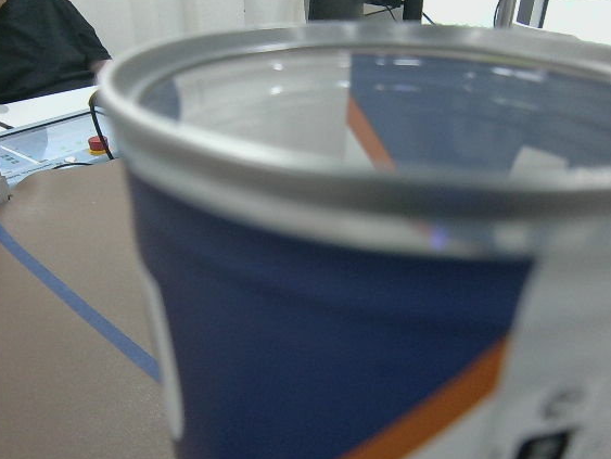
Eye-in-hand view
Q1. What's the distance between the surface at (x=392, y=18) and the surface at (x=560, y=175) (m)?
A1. 1.14 m

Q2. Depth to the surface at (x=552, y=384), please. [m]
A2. 0.10 m

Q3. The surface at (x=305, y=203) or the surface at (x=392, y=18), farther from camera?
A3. The surface at (x=392, y=18)

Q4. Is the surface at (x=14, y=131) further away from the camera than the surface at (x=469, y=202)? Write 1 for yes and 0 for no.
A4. 1

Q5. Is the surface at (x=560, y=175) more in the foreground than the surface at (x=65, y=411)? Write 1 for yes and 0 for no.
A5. 1

